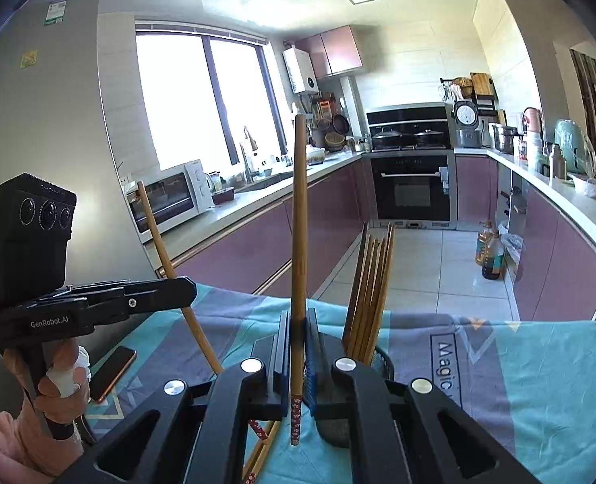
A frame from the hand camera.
Query: Tell me which of the chopstick holder at x=378, y=360 and point x=329, y=192 sits nearer to the lens.
Result: chopstick holder at x=378, y=360
Query: how much further back is point x=386, y=101 compared to point x=299, y=360
Give it in m. Just the number.
Result: 2.09
Query: For point x=257, y=215 and point x=330, y=156, whose distance to the camera is larger?
Result: point x=330, y=156
